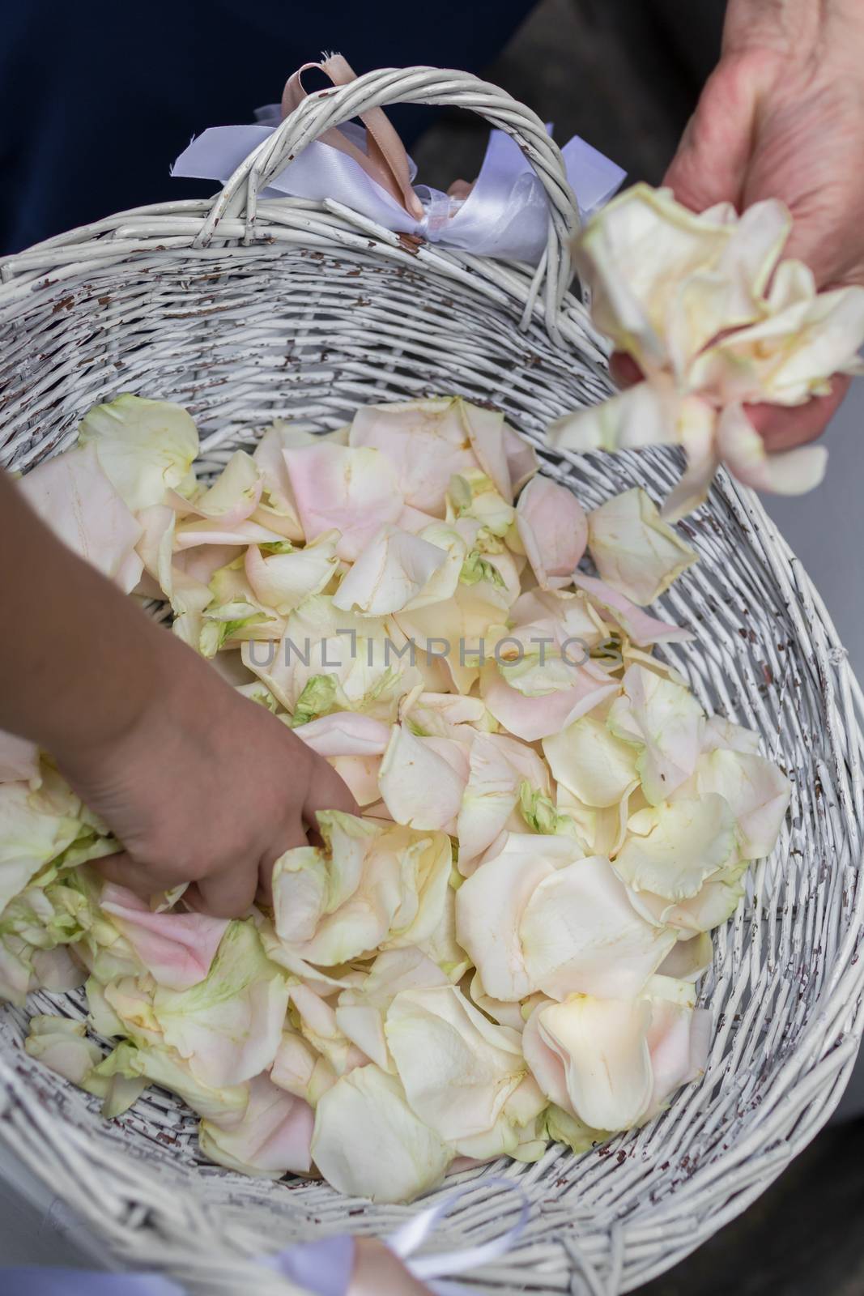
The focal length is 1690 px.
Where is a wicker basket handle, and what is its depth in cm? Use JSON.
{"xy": [414, 94], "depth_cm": 48.5}
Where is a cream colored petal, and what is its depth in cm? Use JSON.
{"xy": [587, 935], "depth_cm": 50.6}
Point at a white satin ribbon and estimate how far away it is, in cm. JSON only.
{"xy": [443, 220], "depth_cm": 53.1}
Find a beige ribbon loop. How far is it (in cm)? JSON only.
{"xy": [377, 136], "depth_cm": 51.1}
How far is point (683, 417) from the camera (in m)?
0.403
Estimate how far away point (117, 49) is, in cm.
53.6
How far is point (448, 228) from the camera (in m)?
0.522
